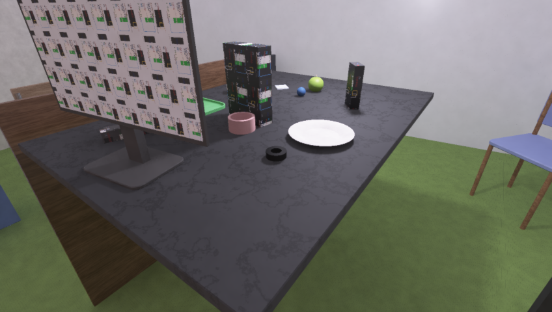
Query: What's the distance from my viewpoint to the point at 125,12 in cm? Number only.
Result: 52.4
Query: Estimate depth: the plate @ 321,132. Measure in cm. Number only.
Result: 92.8
Query: What depth does the camera see the monitor @ 124,76 at in cm? Number only.
Result: 60.8
